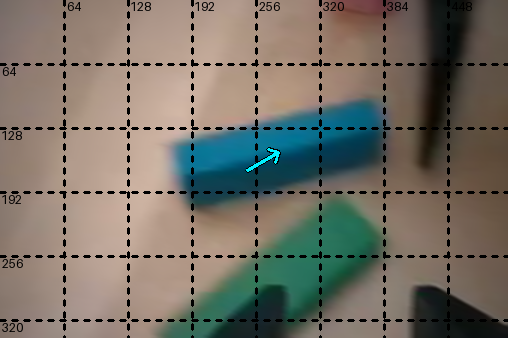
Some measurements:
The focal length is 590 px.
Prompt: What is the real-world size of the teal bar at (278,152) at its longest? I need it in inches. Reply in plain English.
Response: The maximum extent of the teal bar at (278,152) is roughly 2.8 in.

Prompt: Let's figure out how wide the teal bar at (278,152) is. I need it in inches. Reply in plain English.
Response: The width of the teal bar at (278,152) is 0.9 in.

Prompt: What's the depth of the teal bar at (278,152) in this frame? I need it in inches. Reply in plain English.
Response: Measured from the camera, the teal bar at (278,152) is 7.8 in away.

